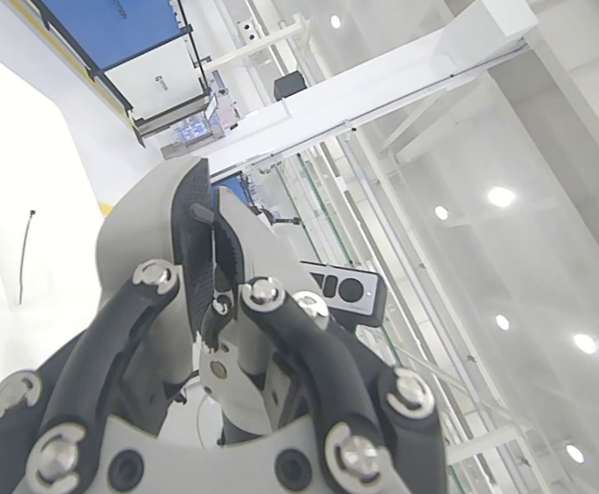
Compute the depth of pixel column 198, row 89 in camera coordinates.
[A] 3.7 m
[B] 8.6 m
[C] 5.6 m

A

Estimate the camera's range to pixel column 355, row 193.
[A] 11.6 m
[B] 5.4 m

B

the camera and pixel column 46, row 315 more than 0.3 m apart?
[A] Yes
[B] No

A

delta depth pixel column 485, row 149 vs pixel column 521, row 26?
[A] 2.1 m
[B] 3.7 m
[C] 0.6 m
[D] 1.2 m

D

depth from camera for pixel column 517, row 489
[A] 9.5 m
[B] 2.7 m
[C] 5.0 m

C

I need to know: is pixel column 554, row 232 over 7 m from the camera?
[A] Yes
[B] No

B

